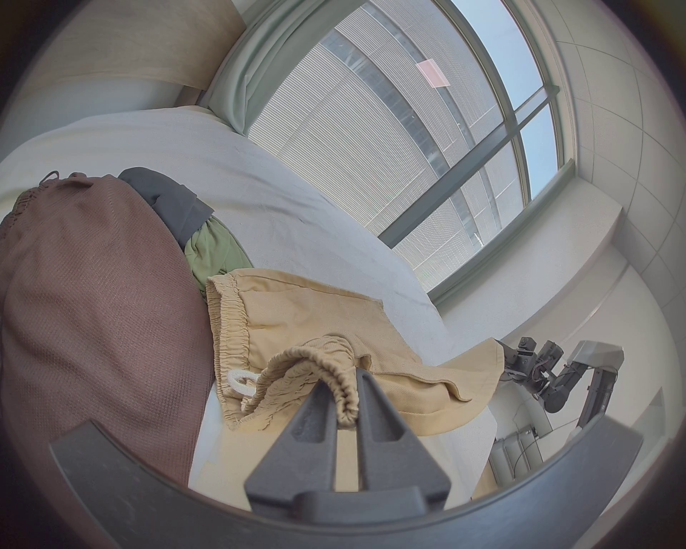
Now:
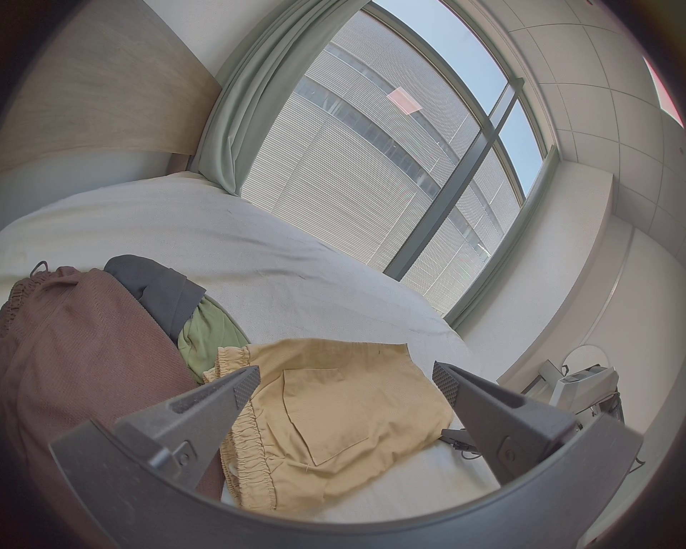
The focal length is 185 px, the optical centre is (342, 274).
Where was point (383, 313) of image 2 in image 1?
[372, 271]
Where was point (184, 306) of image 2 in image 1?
[194, 219]
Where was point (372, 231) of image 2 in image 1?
[373, 195]
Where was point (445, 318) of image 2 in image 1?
[428, 294]
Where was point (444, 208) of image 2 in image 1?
[448, 189]
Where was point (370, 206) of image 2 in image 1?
[376, 170]
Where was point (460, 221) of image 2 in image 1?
[462, 207]
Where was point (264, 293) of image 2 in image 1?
[266, 227]
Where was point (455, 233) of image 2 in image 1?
[453, 217]
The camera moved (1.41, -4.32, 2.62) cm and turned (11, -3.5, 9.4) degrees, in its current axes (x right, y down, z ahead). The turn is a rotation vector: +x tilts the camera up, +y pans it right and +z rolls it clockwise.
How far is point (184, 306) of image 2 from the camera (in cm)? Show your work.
In image 1: (194, 219)
Lens distortion: too large to triangulate
Depth by eye ≈ 19.1 cm
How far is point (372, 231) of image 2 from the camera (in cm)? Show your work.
In image 1: (373, 195)
Lens distortion: small
With the camera's turn undone = (373, 195) rotated by (-11, 3.5, -9.4) degrees = (373, 229)
Shift in y = 229 - 231 = -2 px, too small to triangulate
Depth by eye ≈ 135.8 cm
